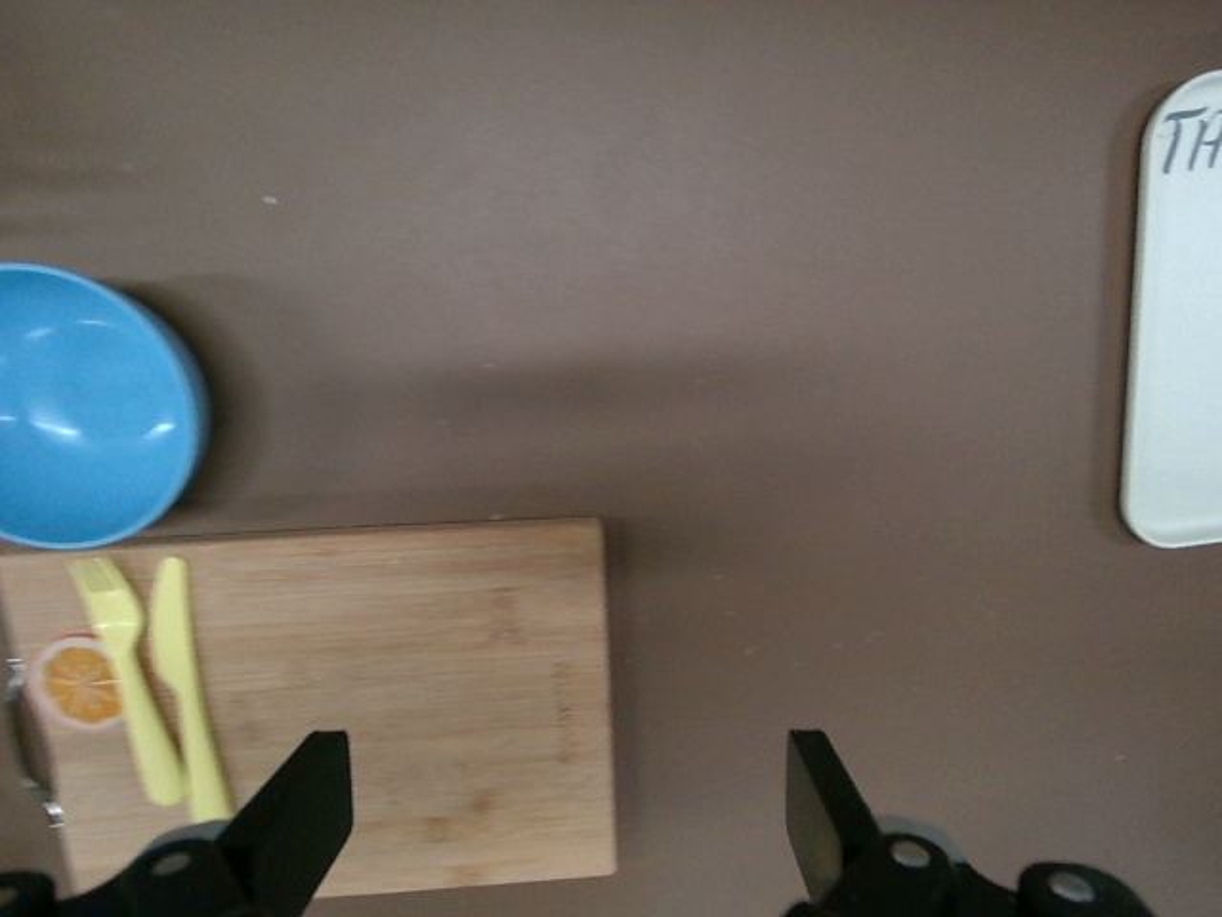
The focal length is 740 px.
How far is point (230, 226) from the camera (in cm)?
37.7
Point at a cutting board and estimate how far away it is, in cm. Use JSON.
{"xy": [447, 644], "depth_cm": 42.5}
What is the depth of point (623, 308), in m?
0.40
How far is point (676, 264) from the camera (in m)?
0.40
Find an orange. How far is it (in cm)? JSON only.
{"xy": [73, 682], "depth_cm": 41.0}
